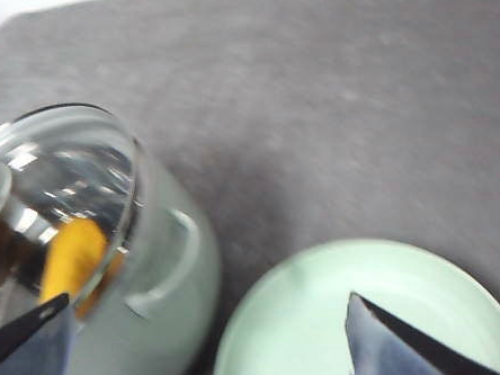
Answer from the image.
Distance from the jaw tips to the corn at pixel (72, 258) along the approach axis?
Something like 10.8 in.
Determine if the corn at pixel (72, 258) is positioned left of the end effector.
Yes.
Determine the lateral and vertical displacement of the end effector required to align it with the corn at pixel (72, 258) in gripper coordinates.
It's 4.6 in left and 4.9 in down in the gripper's frame.
